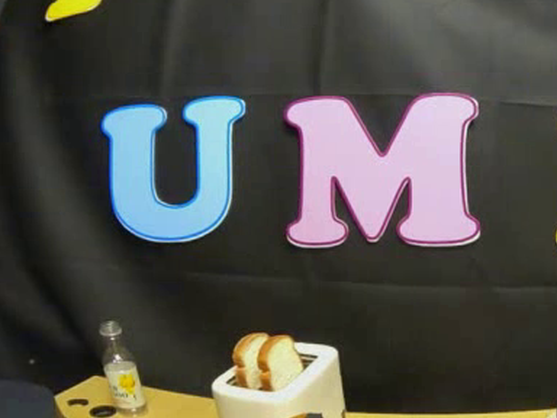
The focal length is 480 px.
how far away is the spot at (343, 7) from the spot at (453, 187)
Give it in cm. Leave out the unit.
45.1
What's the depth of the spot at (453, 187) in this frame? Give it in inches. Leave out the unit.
30.9
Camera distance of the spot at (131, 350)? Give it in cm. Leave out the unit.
92.5
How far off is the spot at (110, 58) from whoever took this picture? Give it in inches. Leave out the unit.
37.2
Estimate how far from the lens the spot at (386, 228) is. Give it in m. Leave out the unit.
0.810
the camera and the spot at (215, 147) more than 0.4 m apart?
yep
